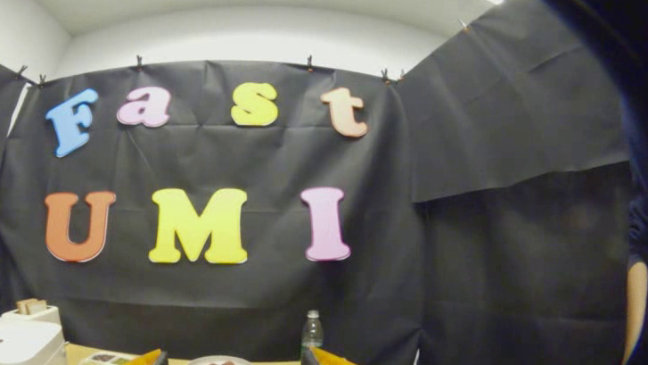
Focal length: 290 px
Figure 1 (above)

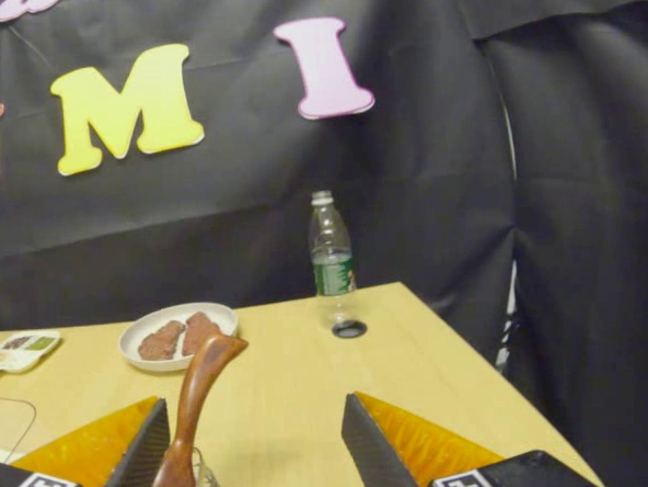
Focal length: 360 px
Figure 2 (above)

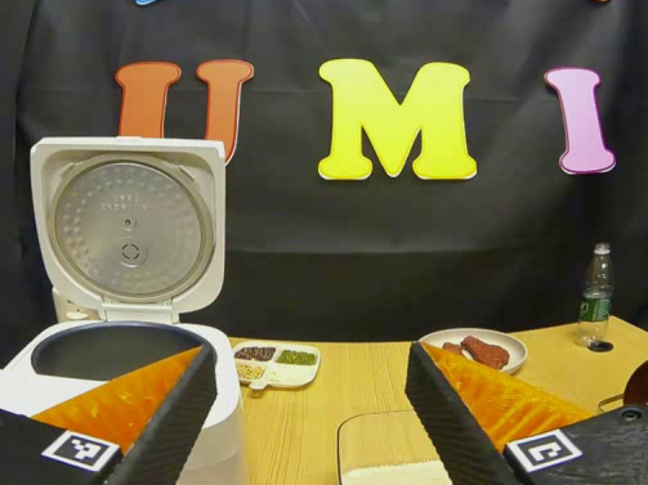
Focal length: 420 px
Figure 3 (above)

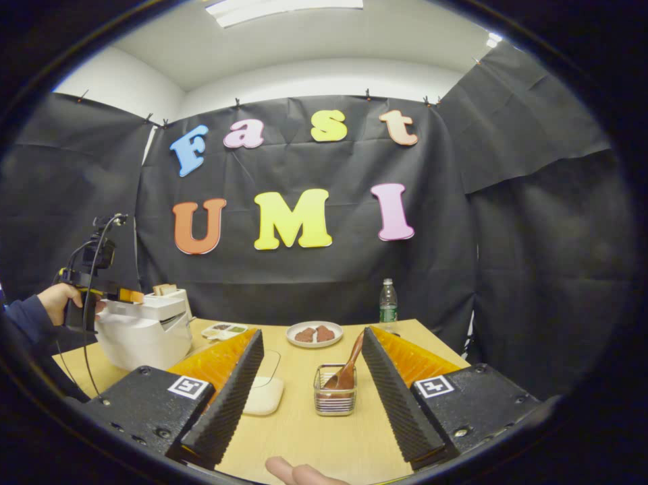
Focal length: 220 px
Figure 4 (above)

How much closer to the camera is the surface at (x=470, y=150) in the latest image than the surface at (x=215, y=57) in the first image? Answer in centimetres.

39.4 cm.

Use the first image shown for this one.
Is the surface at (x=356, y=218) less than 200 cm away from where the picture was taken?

Yes.

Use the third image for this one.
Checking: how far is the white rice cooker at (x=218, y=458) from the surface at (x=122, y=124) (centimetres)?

76.8 cm.

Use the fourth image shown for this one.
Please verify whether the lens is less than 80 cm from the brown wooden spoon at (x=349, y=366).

Yes.

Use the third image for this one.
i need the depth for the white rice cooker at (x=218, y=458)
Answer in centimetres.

24.4 cm.

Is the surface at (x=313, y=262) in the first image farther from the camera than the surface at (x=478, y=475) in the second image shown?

Yes.

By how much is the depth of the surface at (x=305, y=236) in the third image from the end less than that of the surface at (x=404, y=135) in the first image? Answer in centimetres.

59.6 cm.

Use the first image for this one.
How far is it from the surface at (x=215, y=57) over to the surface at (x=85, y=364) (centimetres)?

155.0 cm.

